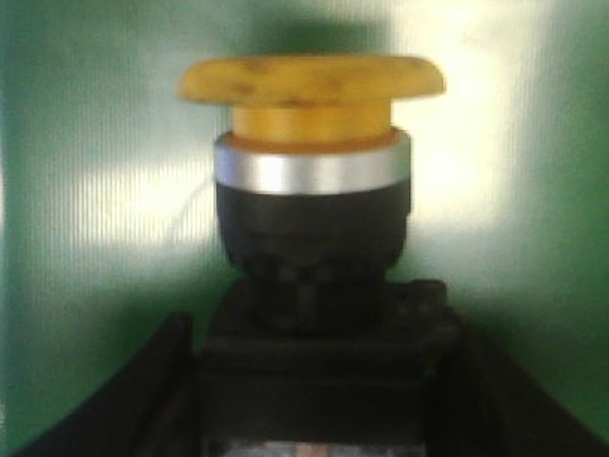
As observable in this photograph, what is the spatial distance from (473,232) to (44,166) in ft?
0.35

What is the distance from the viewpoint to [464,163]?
0.585ft

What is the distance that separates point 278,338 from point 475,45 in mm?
101

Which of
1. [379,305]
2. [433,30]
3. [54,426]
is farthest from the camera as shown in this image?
[433,30]

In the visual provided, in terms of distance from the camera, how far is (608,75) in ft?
0.57

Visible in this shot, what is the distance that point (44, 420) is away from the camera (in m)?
0.19

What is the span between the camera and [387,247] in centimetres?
10.9

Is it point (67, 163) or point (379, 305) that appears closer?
point (379, 305)

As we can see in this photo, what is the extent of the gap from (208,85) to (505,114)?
0.321 feet

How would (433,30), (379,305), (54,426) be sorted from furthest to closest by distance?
(433,30) → (379,305) → (54,426)

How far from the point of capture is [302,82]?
3.81 inches

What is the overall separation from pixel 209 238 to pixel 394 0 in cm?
7.3

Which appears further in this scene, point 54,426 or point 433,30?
point 433,30

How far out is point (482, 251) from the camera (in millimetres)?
181

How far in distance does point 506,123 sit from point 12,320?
13.2 centimetres

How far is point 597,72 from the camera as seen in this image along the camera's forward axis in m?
0.17

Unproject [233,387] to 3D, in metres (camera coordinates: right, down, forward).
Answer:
(-0.010, 0.024, 0.110)

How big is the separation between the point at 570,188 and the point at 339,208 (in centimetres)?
9.7

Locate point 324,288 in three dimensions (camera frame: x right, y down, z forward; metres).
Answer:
(0.003, 0.009, 0.107)

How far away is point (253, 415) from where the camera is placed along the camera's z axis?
111 mm

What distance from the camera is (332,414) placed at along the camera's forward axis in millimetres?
109

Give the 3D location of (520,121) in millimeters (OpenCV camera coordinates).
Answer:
(53, -26, 177)

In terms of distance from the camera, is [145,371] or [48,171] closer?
[145,371]
